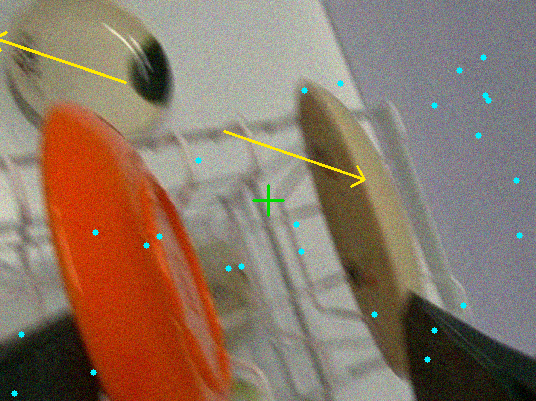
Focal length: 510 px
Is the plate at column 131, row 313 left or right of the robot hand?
left

